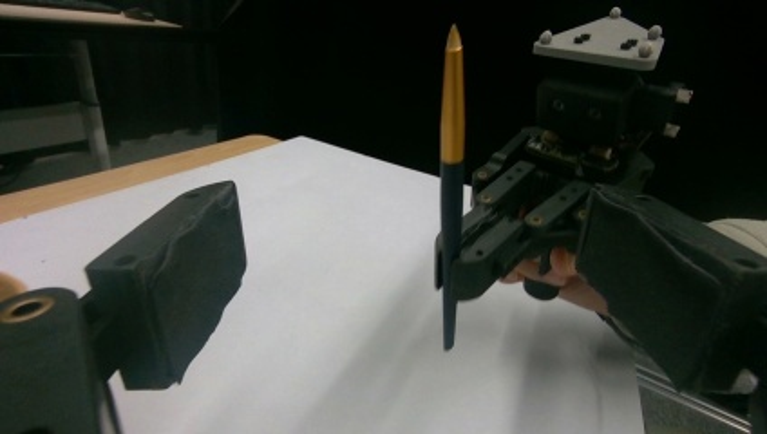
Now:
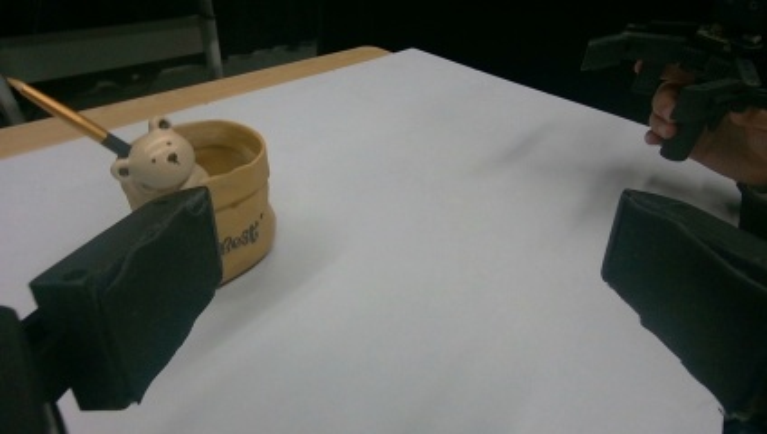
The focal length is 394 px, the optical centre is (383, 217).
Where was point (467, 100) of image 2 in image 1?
[357, 188]
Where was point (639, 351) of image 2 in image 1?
out of view
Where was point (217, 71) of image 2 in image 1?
[103, 160]
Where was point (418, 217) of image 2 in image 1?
[291, 347]
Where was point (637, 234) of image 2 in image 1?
on the gripper
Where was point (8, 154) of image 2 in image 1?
out of view
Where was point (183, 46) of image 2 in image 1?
[61, 134]
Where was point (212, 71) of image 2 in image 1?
[97, 160]
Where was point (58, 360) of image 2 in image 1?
on the gripper
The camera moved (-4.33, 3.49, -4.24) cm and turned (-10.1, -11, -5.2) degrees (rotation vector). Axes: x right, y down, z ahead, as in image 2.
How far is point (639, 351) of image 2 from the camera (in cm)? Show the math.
Same point in image 1: out of view, so can't triangulate
Depth by eye ≈ 23.9 cm
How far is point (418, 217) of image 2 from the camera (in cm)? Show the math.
Same point in image 1: (291, 347)
Lens distortion: small
With the camera's turn undone = (291, 347) rotated by (10.1, 11, 5.2) degrees = (363, 266)
Parallax in x = 363 − 418 = -55 px
Pixels from centre = 363 − 383 = -20 px
Depth = (focal length × move right − pixels from centre × move ahead) / parallax = (394 × (-4.33) − (-20) × (-4.24)) / (-55) = (-1706.02 − 84.8) / (-55) = -1790.82 / (-55) = 32.6 cm
